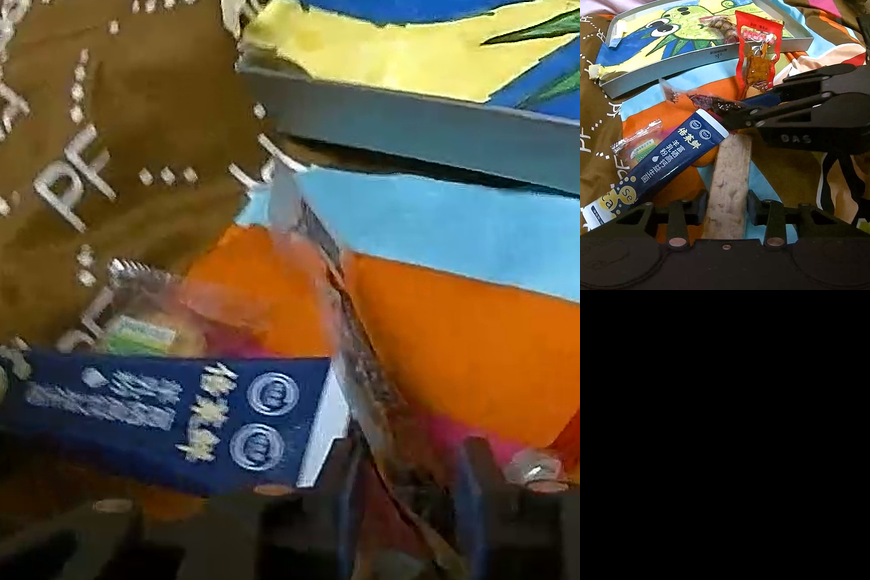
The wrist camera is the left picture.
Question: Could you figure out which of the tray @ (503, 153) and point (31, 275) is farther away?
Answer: Point (31, 275)

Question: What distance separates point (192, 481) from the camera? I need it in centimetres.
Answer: 18cm

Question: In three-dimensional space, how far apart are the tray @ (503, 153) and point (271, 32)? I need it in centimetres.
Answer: 11cm

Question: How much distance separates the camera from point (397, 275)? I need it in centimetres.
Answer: 22cm

